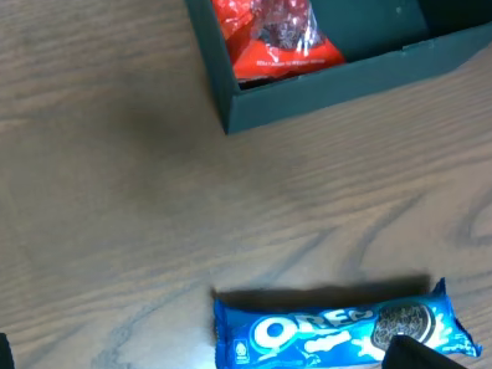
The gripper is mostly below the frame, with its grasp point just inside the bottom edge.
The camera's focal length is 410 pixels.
Operator: Along the approach axis, how far is the Oreo packet at x=305, y=338 ahead of the jaws? Give it in mm.
Robot: 142 millimetres
Operator: Left/right offset of the Oreo packet at x=305, y=338 with respect to the end effector? Give it in mm.
Robot: 78 millimetres right
